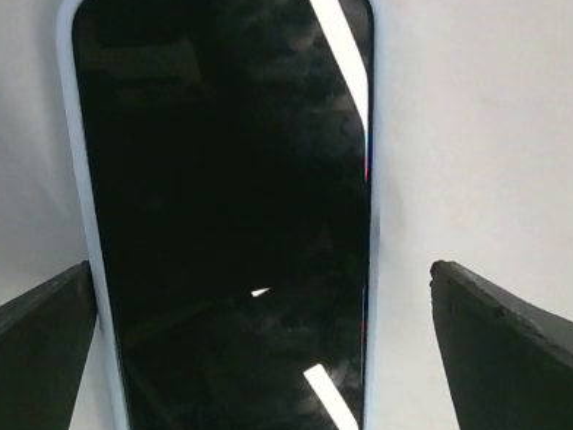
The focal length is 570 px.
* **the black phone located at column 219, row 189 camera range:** 5.5 inches
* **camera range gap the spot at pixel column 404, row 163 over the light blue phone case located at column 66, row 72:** 1.4 inches
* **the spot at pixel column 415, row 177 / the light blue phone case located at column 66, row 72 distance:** 3.8 inches
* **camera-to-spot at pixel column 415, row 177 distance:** 6.4 inches
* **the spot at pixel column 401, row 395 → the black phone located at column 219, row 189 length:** 3.9 inches
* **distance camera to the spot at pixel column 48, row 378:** 4.6 inches
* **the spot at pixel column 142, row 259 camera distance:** 5.5 inches
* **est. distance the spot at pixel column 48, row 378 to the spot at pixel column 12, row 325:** 0.8 inches
